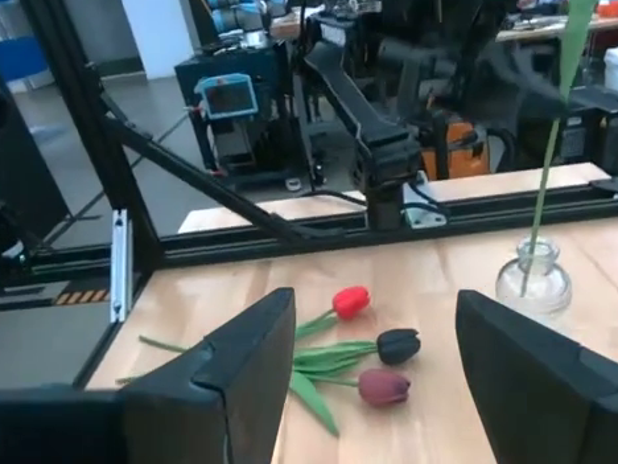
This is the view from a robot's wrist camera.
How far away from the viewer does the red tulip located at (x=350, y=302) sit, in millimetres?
483 mm
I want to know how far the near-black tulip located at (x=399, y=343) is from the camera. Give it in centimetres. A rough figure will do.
42 cm
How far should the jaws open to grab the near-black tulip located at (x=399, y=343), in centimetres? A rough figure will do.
4 cm
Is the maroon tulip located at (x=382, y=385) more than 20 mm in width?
yes
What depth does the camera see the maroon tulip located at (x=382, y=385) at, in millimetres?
386 mm
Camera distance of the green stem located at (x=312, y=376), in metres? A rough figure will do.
0.42 m
